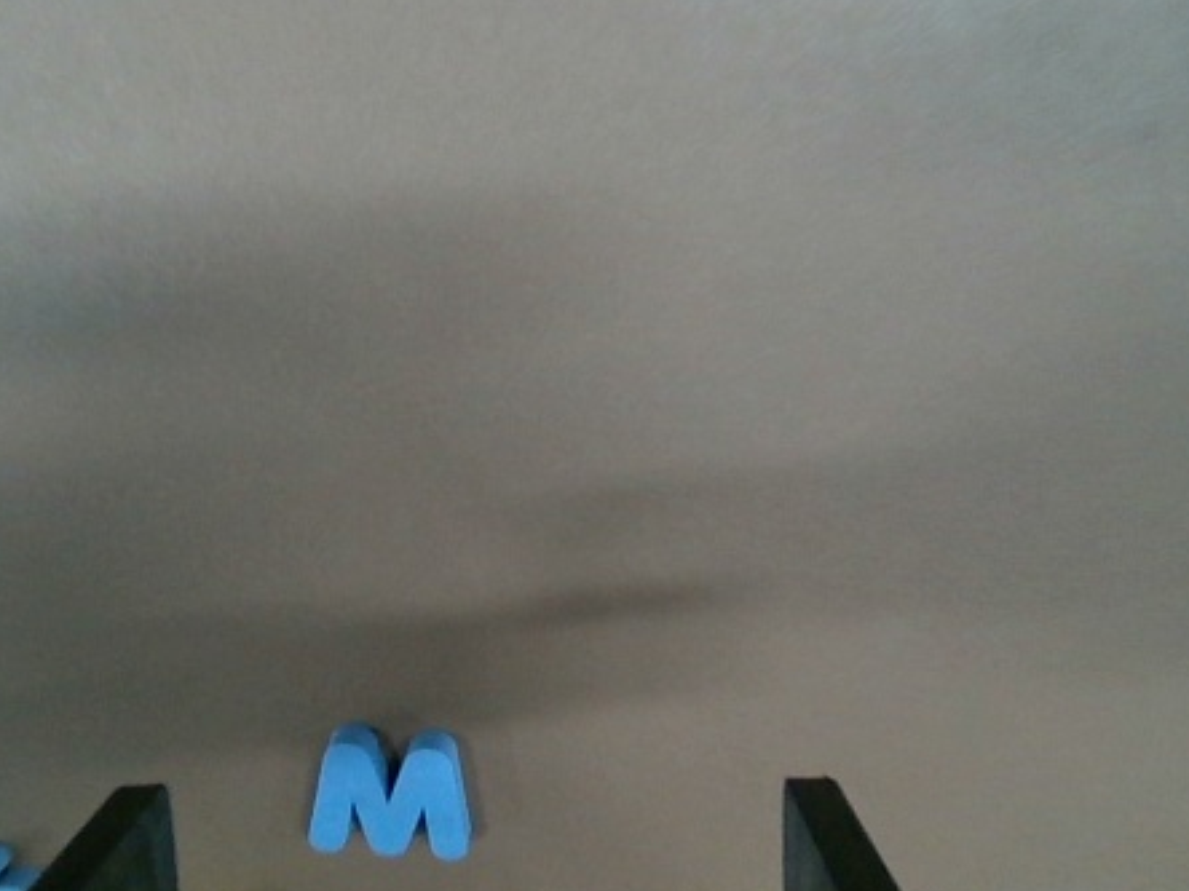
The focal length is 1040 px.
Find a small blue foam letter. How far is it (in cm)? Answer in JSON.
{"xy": [427, 790], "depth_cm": 25.2}
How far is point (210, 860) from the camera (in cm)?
26.6
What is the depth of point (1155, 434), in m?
0.22
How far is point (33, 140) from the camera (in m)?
0.22
